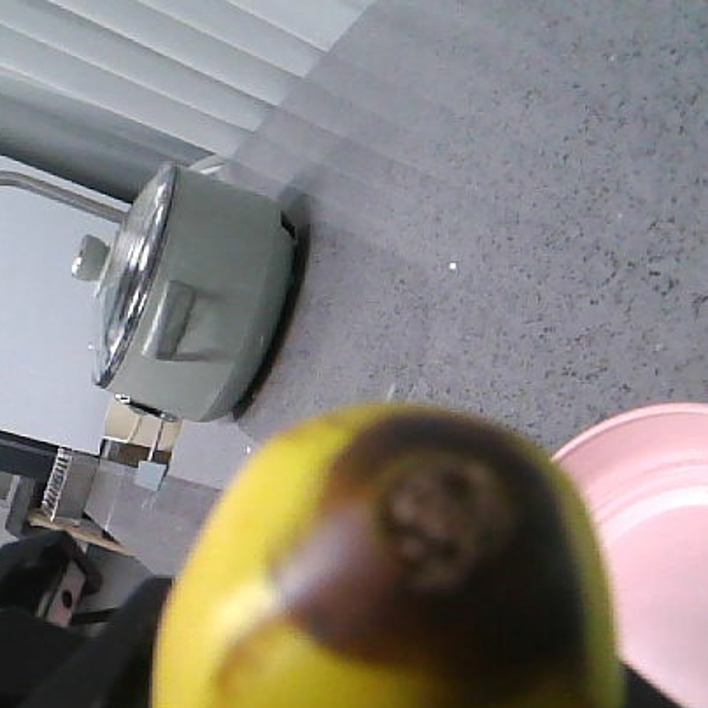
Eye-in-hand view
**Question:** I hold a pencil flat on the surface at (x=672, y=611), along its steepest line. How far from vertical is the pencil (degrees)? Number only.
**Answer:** 89

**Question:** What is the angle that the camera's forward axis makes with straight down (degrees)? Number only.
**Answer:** 69

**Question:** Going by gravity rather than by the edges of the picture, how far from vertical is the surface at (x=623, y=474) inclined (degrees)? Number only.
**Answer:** 48

